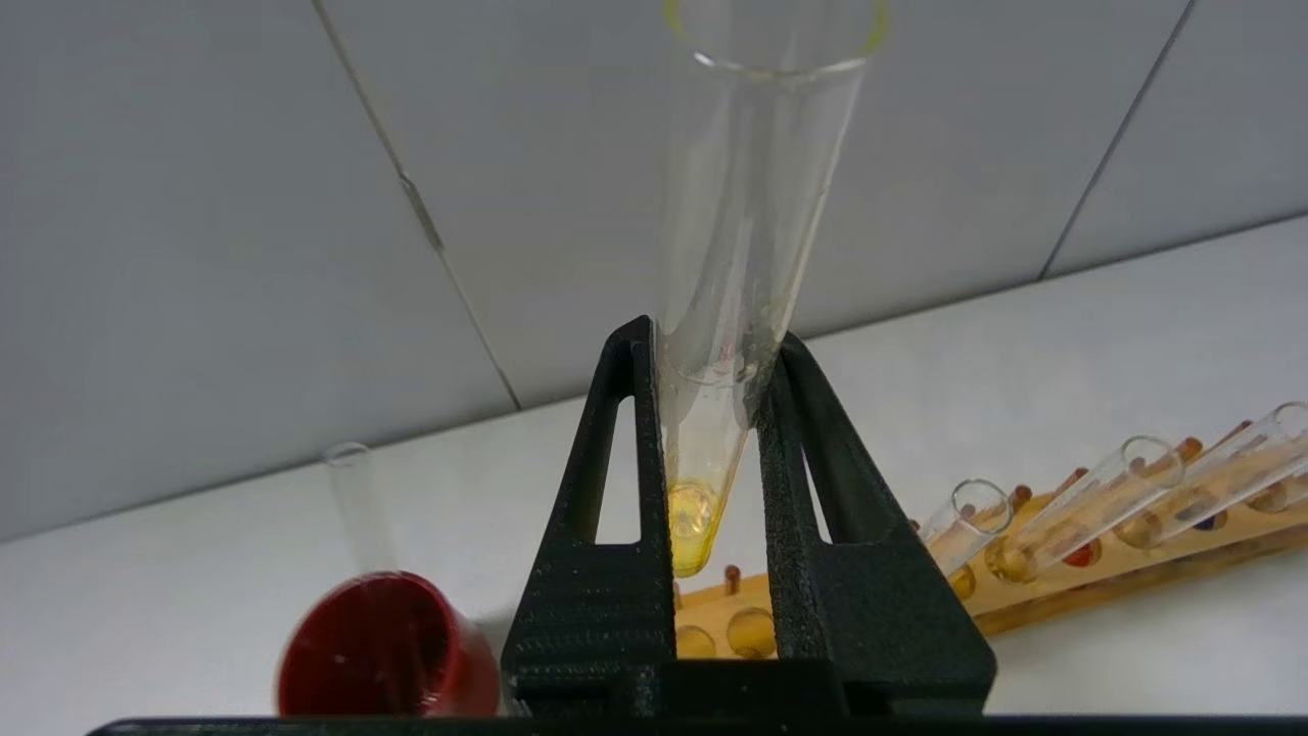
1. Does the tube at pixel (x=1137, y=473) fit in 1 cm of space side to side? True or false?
false
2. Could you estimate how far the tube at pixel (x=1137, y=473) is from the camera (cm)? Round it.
31 cm
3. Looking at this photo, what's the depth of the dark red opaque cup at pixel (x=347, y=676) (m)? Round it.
0.33 m
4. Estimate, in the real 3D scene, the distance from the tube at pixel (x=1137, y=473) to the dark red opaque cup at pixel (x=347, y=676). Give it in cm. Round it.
40 cm
